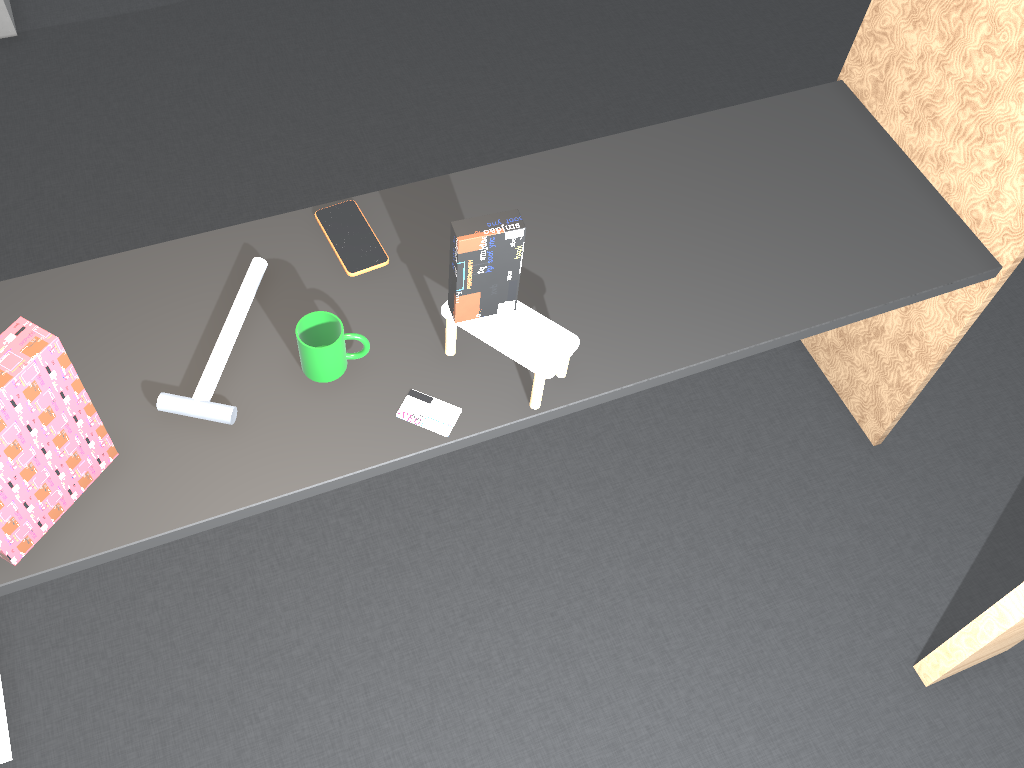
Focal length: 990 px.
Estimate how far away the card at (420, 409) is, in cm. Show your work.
Real size ~ 8.4 cm
Edges: (403, 402), (454, 422)
Apparent size = sqrt((454 - 403)**2 + (422 - 402)**2) = 55 px
Depth = focal length * real size / apparent size = 990 * 8.4 / 55 = 151.2 cm
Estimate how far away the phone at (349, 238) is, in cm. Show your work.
Real size ~ 7.4 cm
Edges: (332, 248), (370, 227)
Apparent size = sqrt((370 - 332)**2 + (248 - 227)**2) = 43 px
Depth = focal length * real size / apparent size = 990 * 7.4 / 43 = 170.4 cm
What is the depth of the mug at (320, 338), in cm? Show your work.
Real size ~ 9.7 cm
Edges: (302, 317), (345, 367)
Apparent size = sqrt((345 - 302)**2 + (367 - 317)**2) = 66 px
Depth = focal length * real size / apparent size = 990 * 9.7 / 66 = 145.5 cm
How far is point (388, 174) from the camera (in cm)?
259.3
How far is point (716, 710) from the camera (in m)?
1.882
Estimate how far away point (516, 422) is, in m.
1.486
